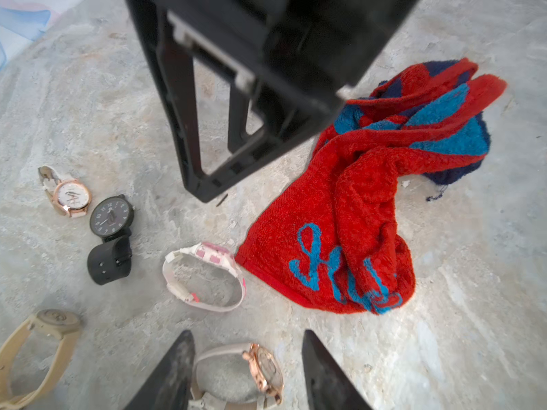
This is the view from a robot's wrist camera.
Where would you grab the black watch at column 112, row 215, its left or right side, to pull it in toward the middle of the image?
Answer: right
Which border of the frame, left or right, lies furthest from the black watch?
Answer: right
